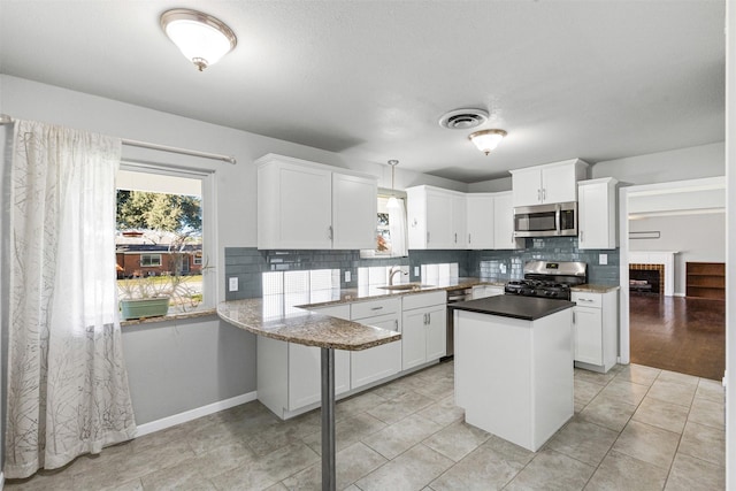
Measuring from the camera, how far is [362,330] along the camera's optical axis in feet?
5.79

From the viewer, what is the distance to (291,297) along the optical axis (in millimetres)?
3117

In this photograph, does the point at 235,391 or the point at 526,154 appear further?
the point at 526,154

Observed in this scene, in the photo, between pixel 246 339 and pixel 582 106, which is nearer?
pixel 582 106

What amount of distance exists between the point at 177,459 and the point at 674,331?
6.74 metres

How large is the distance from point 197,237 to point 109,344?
982 millimetres

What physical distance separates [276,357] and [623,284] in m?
3.89

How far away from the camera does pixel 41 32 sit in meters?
1.66

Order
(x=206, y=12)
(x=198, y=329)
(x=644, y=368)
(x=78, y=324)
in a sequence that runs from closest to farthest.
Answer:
(x=206, y=12)
(x=78, y=324)
(x=198, y=329)
(x=644, y=368)

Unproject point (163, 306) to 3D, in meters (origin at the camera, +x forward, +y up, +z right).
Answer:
(2.56, -0.45, -1.51)

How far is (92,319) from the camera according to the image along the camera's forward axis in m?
2.22

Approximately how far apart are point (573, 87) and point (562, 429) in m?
2.38

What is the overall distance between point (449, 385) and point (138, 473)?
2.50m

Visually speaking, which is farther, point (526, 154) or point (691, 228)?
point (691, 228)

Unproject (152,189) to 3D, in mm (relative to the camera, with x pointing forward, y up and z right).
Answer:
(2668, 434, -1661)

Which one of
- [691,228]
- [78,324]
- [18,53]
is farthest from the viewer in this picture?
[691,228]

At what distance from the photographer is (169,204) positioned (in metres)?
2.75

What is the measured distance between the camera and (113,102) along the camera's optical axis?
2395 millimetres

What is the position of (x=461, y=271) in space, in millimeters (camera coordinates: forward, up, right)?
(5410, -413, 1464)

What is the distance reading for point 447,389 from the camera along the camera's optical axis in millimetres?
3250

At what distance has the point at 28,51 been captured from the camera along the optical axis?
1805 millimetres

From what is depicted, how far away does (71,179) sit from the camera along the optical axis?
215 cm

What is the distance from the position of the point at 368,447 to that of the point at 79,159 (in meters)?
2.63
